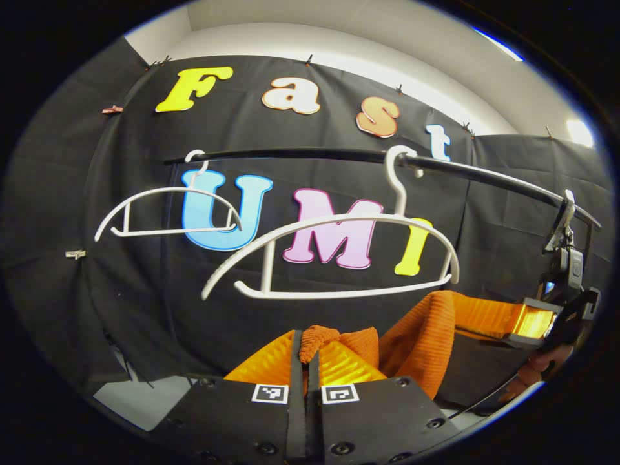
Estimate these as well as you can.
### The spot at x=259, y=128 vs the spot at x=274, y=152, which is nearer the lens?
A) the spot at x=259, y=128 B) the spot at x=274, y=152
B) the spot at x=274, y=152

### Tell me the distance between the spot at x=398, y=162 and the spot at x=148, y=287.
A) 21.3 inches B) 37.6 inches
B) 37.6 inches

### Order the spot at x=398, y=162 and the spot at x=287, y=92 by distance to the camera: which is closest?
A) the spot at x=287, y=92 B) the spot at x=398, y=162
B) the spot at x=398, y=162

